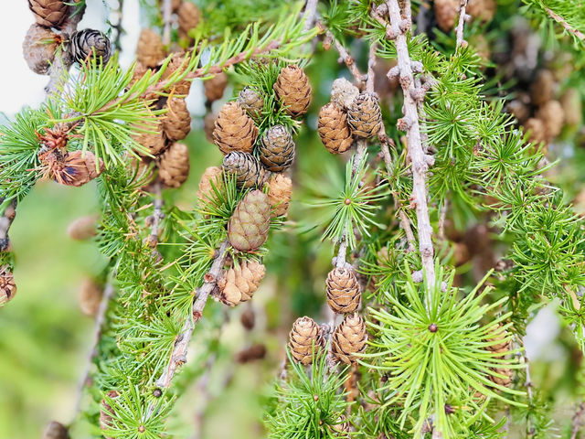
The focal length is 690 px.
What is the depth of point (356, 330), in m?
0.336
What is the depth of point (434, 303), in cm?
29.7
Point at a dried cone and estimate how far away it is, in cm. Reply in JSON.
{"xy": [249, 222], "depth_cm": 33.7}
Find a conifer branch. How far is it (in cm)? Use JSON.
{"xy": [193, 322], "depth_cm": 33.7}
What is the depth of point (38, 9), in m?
0.368
